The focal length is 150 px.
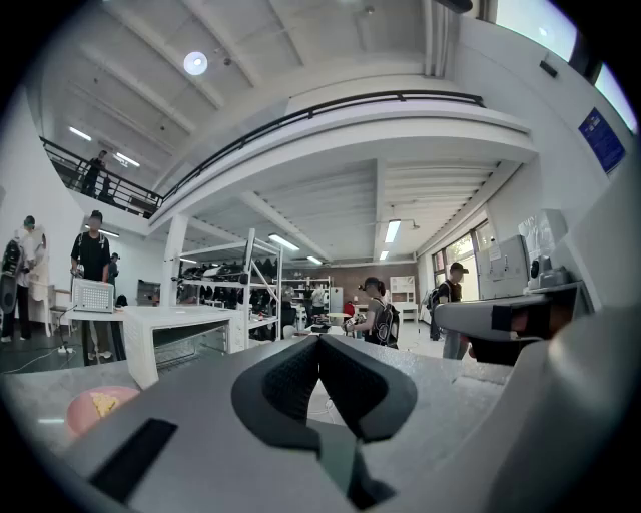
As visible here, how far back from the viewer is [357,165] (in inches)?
66.53

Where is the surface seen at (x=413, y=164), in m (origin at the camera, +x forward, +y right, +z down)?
(1.568, 1.188, -1.196)

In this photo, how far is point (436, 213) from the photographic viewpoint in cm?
261.1

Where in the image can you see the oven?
[175,336]

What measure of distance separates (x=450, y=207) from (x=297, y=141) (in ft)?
9.751

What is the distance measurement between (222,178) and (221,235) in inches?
80.31

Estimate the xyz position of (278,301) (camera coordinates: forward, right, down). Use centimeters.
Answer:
(182.8, -50.6, 52.8)

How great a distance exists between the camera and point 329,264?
198.16 inches

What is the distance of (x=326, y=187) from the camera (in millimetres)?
2129

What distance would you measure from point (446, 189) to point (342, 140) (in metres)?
1.976

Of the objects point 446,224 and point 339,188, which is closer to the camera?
point 339,188

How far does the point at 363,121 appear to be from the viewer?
1145 millimetres

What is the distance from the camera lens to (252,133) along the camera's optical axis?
2.030 m

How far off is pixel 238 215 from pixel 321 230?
6.099ft

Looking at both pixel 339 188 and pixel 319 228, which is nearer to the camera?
pixel 339 188

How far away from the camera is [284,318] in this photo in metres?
2.702

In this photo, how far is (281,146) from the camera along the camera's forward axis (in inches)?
56.04

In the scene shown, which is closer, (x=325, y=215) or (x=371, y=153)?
(x=371, y=153)
